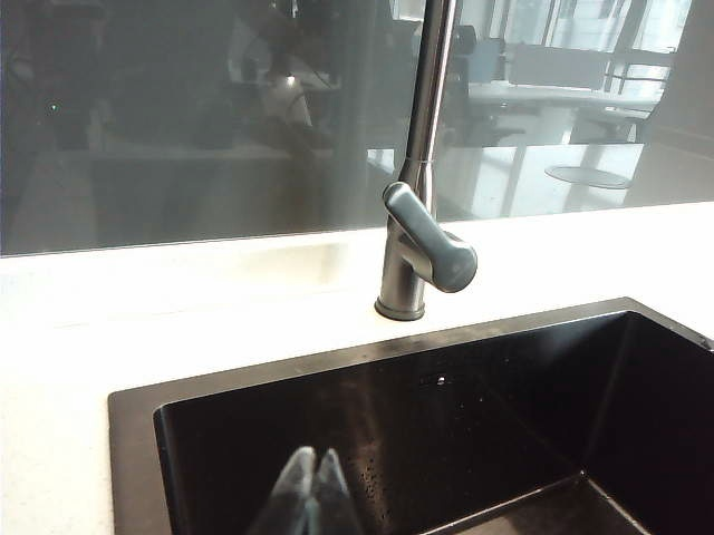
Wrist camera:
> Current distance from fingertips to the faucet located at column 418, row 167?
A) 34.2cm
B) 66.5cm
A
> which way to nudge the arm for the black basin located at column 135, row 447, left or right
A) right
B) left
B
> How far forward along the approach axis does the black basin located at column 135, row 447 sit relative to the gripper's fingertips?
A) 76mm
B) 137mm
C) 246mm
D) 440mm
B
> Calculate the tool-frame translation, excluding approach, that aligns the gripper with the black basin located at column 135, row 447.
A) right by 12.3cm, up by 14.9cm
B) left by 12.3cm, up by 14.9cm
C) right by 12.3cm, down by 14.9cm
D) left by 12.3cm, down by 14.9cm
D
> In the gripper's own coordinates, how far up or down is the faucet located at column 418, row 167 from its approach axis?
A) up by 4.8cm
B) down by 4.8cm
B
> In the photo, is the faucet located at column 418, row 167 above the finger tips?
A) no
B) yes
B
